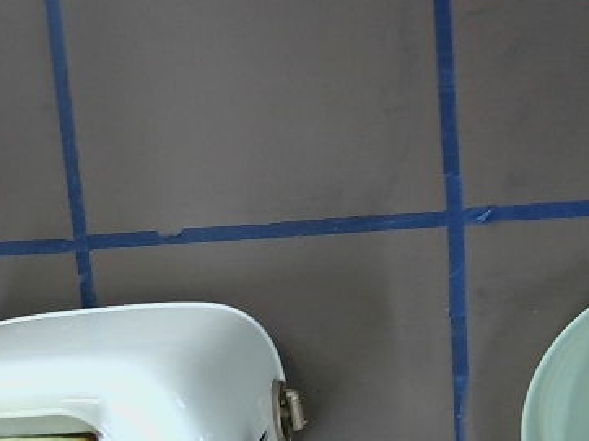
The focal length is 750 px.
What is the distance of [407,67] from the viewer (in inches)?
18.19

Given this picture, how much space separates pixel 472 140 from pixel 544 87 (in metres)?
0.050

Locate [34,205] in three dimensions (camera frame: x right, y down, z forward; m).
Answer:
(-0.175, -0.010, 0.506)

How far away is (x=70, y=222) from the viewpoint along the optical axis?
0.503 meters

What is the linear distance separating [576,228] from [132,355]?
10.72 inches

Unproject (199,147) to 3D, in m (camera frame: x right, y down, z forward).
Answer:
(-0.061, -0.047, 0.486)

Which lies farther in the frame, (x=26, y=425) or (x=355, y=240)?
(x=355, y=240)

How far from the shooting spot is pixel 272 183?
1.579 feet

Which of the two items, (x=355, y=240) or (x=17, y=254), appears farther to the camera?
(x=17, y=254)

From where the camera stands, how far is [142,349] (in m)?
0.378

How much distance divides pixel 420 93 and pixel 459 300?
129mm

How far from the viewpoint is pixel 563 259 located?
0.459m

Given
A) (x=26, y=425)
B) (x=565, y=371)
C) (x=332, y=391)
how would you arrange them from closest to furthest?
(x=26, y=425), (x=565, y=371), (x=332, y=391)

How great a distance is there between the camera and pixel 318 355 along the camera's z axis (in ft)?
1.600

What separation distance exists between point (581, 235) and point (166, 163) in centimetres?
26.1

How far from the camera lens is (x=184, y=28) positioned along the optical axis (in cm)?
47.9

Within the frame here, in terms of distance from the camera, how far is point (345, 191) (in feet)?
1.557

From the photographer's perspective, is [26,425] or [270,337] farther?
[270,337]

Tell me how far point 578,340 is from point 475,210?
99 mm

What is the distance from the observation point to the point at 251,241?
0.487 metres

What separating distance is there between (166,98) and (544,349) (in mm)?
284

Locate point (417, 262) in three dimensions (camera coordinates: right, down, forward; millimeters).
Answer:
(77, 27, 472)

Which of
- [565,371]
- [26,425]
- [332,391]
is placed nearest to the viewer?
[26,425]
